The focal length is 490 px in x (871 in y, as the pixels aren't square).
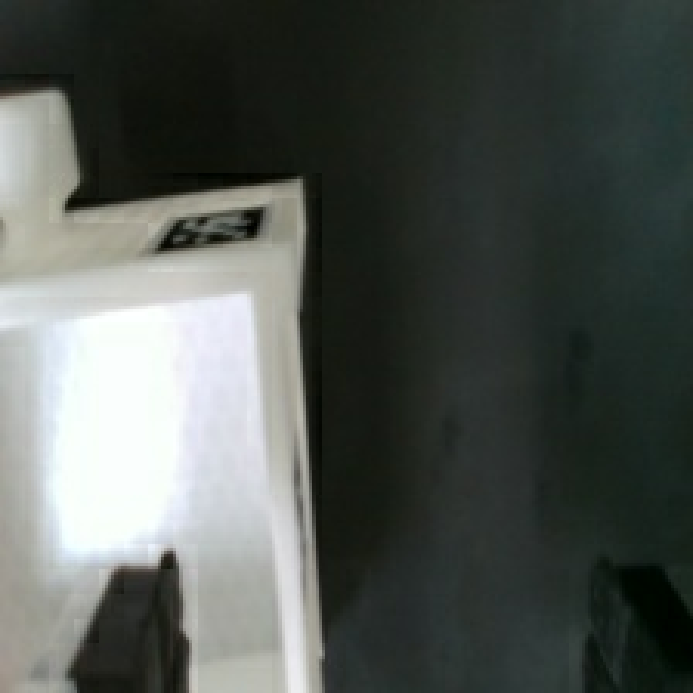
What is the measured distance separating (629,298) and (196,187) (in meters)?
0.12

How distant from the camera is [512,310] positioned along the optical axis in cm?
13.7

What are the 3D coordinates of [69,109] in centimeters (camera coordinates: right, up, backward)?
(-7.0, 3.2, -12.1)

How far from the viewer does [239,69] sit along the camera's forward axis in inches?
4.80

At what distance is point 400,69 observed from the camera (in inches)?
4.90

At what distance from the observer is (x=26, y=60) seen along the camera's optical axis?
11.9cm

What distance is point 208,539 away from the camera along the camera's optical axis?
143 mm

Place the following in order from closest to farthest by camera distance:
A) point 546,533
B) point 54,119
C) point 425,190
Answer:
point 54,119, point 425,190, point 546,533

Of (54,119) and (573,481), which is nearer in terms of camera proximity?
(54,119)

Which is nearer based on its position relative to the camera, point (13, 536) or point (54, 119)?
point (54, 119)

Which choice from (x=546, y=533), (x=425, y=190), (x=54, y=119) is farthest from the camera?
(x=546, y=533)

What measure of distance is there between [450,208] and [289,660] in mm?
76

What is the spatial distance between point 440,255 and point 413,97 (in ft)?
0.08

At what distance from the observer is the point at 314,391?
139mm

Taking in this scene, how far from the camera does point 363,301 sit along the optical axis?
0.14m

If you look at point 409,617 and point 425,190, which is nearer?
point 425,190

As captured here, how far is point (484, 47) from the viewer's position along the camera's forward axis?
0.409 ft

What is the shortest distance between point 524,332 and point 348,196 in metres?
0.06

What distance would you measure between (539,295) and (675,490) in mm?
59

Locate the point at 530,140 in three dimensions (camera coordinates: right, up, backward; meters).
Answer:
(0.047, 0.030, -0.129)

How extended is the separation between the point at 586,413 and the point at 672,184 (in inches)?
1.65

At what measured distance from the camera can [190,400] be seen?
0.14 m

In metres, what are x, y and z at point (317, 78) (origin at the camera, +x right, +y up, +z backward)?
(-0.009, 0.037, -0.123)
